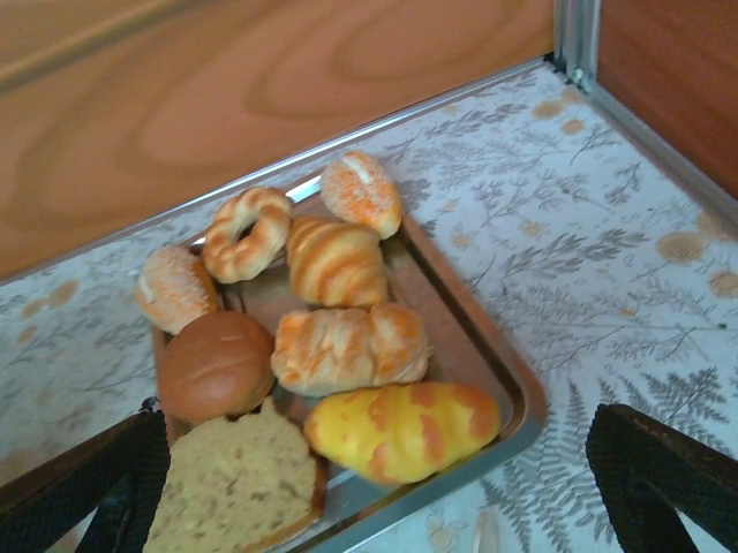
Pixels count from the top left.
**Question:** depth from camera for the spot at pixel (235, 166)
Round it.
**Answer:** 56 centimeters.

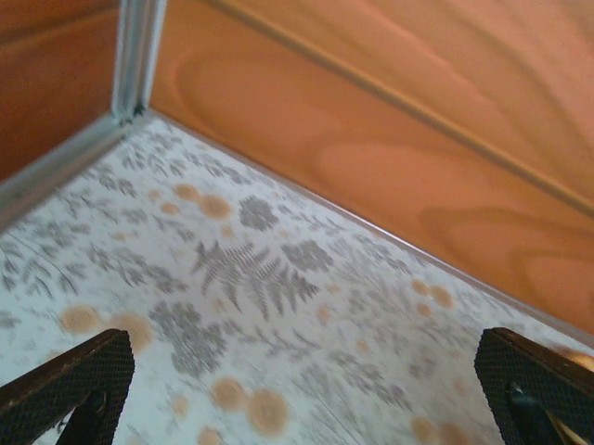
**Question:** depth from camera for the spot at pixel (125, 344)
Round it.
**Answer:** 9 centimeters.

